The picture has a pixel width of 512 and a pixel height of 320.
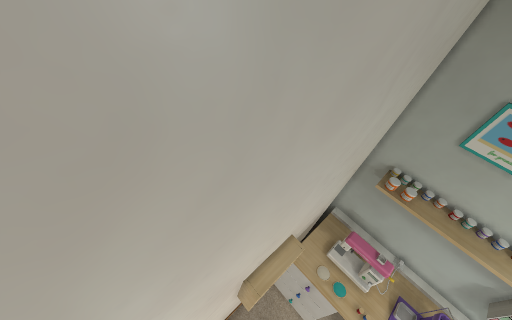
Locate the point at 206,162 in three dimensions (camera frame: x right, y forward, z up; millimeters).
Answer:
(-46, 201, -2)

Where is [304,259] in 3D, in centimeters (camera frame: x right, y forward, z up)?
(34.0, 150.3, -69.8)

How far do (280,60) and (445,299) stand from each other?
6.684 ft

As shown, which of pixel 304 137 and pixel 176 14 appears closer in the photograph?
pixel 176 14

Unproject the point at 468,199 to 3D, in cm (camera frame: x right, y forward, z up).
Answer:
(110.3, 111.1, -20.5)

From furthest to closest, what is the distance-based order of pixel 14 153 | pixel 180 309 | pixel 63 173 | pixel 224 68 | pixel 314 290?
pixel 314 290 > pixel 180 309 > pixel 224 68 > pixel 63 173 > pixel 14 153

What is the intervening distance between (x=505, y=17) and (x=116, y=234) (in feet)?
4.377

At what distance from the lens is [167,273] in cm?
30.5

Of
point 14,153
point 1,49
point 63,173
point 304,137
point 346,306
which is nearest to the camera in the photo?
point 1,49

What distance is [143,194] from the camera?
0.556ft

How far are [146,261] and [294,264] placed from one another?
4.764ft

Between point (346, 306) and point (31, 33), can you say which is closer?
point (31, 33)

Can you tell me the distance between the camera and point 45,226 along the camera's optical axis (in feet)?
0.421

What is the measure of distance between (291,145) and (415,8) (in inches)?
11.03

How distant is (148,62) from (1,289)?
170 mm

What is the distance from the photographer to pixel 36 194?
113 millimetres

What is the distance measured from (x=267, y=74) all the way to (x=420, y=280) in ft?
6.430

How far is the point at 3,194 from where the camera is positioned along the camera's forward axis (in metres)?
0.103

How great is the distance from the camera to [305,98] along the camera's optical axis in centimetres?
26.0

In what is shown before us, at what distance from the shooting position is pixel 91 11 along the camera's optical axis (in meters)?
0.084

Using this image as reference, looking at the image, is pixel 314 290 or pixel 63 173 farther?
pixel 314 290

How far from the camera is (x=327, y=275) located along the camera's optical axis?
1.448m

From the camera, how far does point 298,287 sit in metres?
1.654
